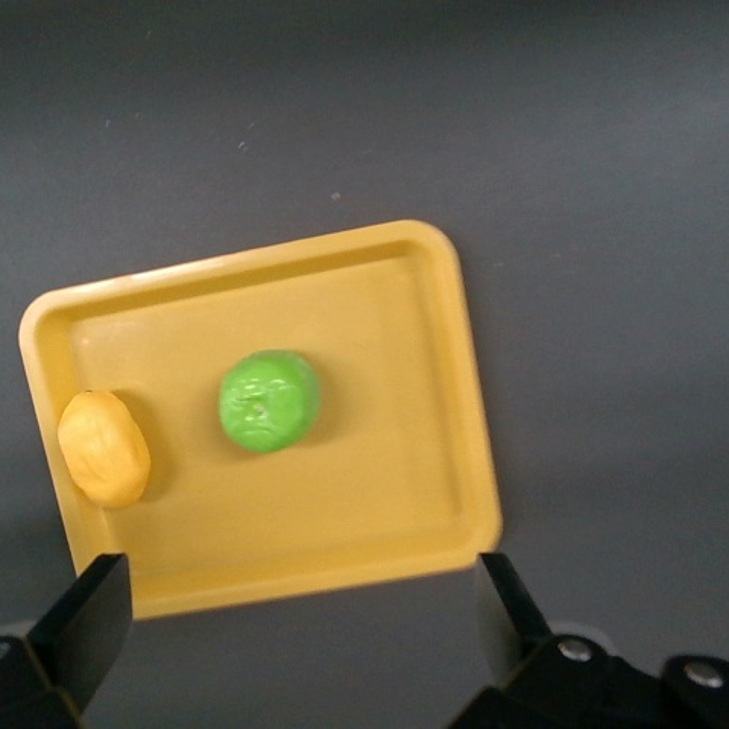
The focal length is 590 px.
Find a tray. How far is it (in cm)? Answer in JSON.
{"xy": [385, 494], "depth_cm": 45.9}
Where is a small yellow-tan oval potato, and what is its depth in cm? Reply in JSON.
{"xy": [99, 433], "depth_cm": 40.7}
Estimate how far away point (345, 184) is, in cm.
43.8
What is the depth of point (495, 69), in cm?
42.6
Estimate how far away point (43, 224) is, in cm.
45.0
